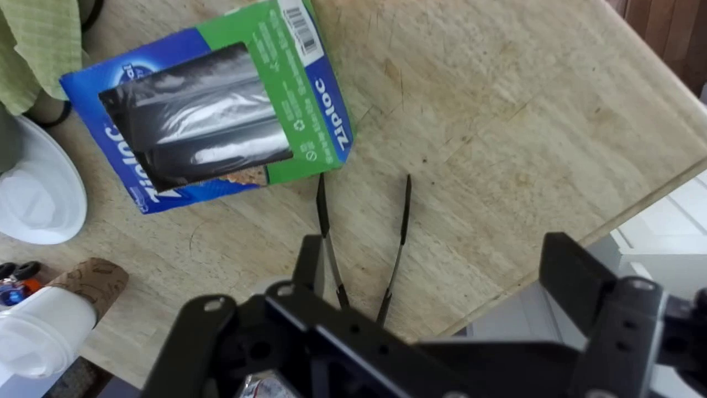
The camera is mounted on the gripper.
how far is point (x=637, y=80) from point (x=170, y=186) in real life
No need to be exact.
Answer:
It comes to 39 cm.
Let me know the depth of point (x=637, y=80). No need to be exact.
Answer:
32 cm, roughly.
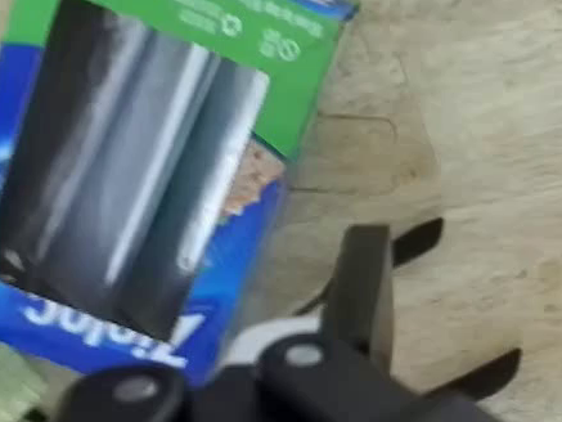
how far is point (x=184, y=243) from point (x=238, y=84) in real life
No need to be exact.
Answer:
It comes to 8 cm.
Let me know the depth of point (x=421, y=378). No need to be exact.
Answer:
52 cm, roughly.
